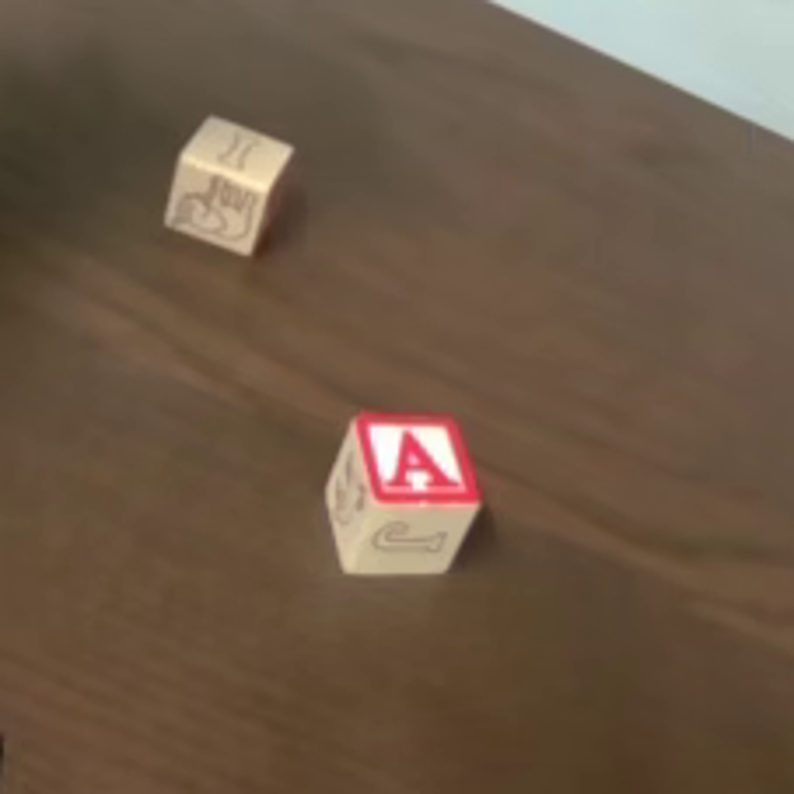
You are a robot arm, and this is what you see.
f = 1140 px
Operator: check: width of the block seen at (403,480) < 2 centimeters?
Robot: no
